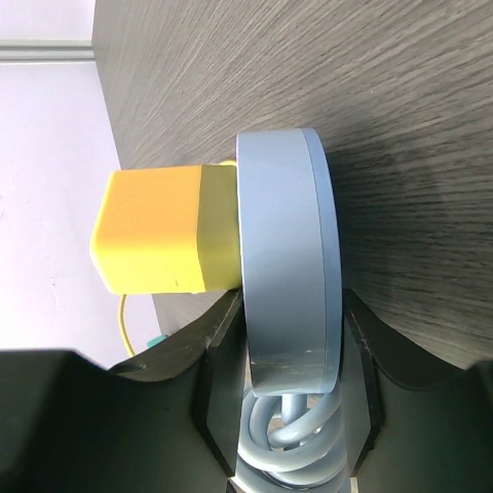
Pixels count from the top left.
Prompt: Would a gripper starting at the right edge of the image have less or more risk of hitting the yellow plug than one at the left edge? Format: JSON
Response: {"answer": "less"}

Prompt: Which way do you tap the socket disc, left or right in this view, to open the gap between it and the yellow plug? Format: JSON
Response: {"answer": "right"}

